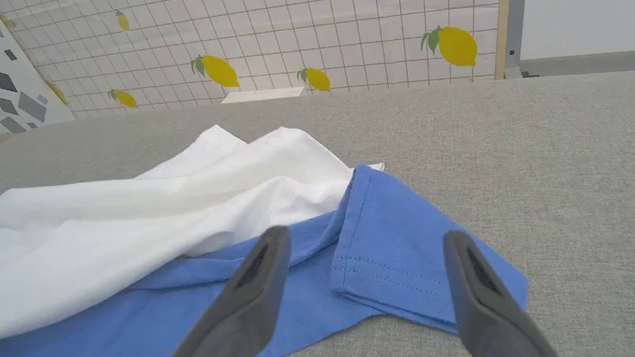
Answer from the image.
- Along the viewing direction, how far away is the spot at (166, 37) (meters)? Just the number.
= 1.013
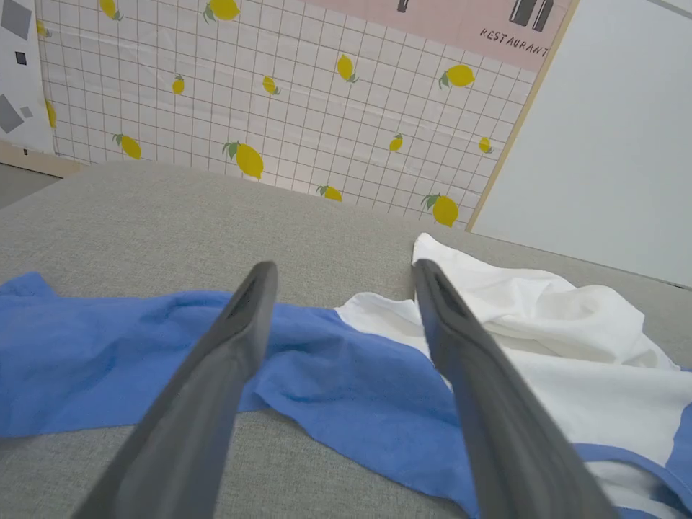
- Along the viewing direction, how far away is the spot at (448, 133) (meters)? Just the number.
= 0.938
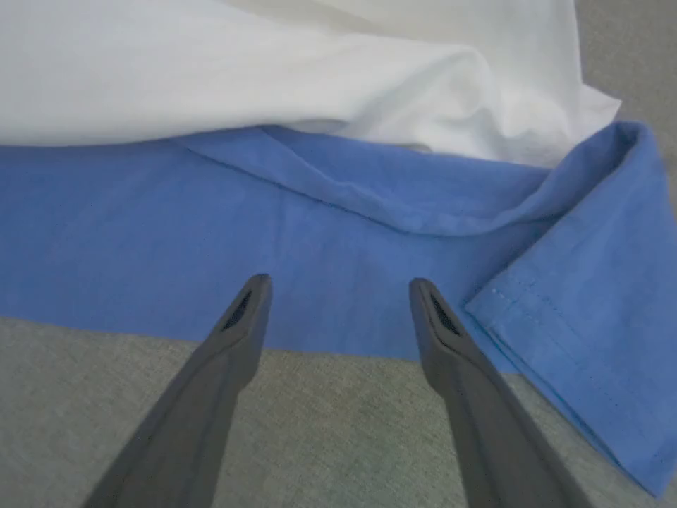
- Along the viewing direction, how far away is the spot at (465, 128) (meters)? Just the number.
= 0.134
